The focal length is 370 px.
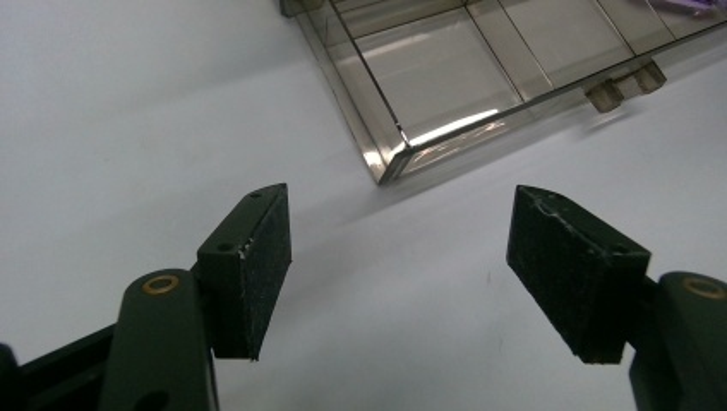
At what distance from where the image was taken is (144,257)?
0.13m

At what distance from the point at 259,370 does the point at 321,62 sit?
0.12m

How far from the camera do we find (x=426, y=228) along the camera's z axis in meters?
0.14

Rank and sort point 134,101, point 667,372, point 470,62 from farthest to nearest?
point 470,62 → point 134,101 → point 667,372

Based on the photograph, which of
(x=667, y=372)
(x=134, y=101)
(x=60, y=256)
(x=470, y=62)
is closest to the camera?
(x=667, y=372)

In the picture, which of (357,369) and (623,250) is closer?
(623,250)

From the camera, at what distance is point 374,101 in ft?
0.44

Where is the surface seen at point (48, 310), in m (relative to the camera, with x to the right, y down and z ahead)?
(-0.101, 0.034, 0.118)

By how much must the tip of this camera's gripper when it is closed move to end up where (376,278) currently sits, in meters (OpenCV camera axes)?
(-0.005, 0.024, 0.023)

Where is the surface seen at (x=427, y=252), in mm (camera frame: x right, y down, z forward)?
(24, 18, 140)

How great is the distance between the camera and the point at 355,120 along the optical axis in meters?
0.15

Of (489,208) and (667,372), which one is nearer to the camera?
(667,372)

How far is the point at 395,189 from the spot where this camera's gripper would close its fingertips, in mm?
35

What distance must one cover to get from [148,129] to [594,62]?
201 millimetres

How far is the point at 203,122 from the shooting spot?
0.14 metres

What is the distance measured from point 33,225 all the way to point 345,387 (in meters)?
0.12

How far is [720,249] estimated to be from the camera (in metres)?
0.16

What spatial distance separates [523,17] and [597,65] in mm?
42

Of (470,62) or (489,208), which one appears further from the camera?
(470,62)

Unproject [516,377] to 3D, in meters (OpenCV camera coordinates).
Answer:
(0.054, 0.060, 0.129)

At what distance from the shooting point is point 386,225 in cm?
14.1

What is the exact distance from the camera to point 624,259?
66 mm

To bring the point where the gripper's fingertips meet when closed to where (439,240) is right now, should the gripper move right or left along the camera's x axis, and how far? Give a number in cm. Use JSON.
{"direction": "right", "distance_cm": 1.9}

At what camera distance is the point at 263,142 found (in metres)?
0.14

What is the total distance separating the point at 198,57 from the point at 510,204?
14.1cm

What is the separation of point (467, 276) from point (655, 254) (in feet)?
0.27

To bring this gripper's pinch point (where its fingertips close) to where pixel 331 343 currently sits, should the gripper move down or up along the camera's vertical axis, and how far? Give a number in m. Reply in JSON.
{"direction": "down", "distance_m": 0.045}
